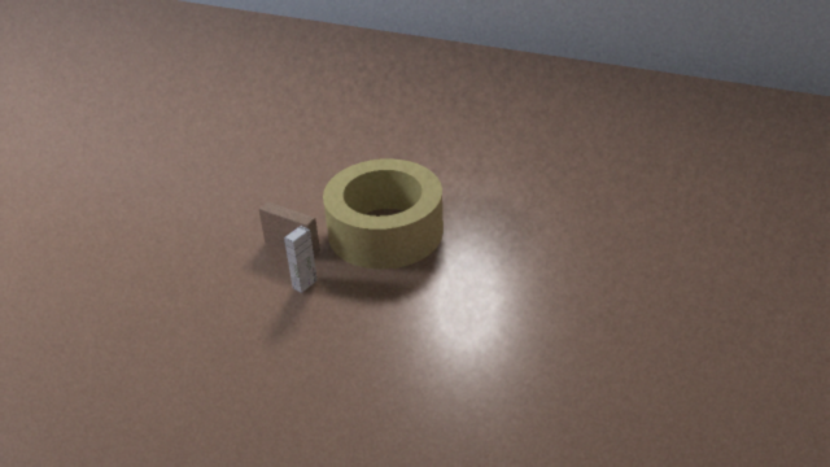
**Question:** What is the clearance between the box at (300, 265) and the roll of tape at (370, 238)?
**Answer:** 3.7 cm

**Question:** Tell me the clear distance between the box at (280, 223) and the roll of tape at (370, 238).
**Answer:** 1.1 cm

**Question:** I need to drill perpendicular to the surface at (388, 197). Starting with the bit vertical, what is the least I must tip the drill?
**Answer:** 90 deg

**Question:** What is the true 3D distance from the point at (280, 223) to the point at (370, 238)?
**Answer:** 9.3 cm

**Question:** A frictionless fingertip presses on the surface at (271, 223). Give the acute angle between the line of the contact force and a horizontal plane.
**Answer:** 0 deg

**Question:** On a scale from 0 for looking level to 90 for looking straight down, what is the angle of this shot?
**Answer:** 38 deg

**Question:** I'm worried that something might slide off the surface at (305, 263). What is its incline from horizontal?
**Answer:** 90 deg

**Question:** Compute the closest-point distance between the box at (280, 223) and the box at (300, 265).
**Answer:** 2.4 cm

